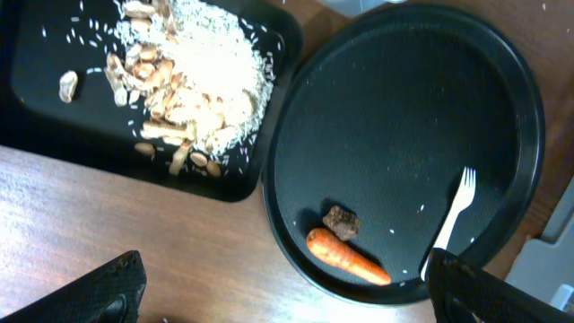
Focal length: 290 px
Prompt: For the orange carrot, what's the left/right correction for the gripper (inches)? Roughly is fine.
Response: right: 2

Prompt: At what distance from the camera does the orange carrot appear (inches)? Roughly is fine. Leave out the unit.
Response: 13

